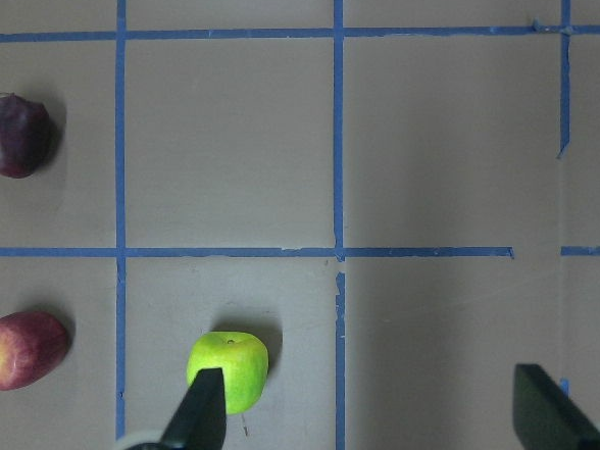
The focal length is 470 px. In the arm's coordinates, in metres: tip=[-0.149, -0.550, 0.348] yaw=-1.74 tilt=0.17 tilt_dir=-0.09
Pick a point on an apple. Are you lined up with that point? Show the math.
Apple: at (235, 352)
Where the gripper would land: (348, 277)
Gap right in the image ~ -0.110 m
Gap up in the image ~ -0.064 m
Image right, in the arm's axes = (cos(yaw), sin(yaw)) = (cos(-1.74), sin(-1.74)) = (-0.168, -0.986)
Image up, in the arm's axes = (-sin(yaw), cos(yaw)) = (0.986, -0.168)
Move = gap right * image right + gap up * image up = -0.110 * (-0.168, -0.986) + (-0.064) * (0.986, -0.168) = (-0.045, 0.119) m
Goal = tip + move = (-0.149, -0.550) + (-0.045, 0.119) = (-0.194, -0.431) m
Length of the move = sqrt((-0.045)**2 + 0.119**2) = 0.127 m
Lined up (within 0.02 m)? 0.127 >= 0.02, so no
